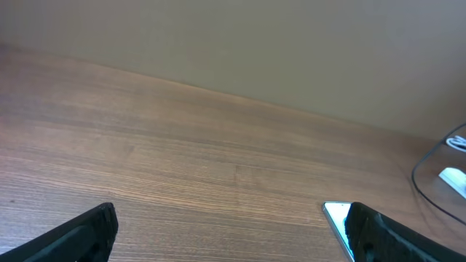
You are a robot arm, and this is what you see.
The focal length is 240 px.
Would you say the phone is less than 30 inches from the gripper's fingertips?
yes
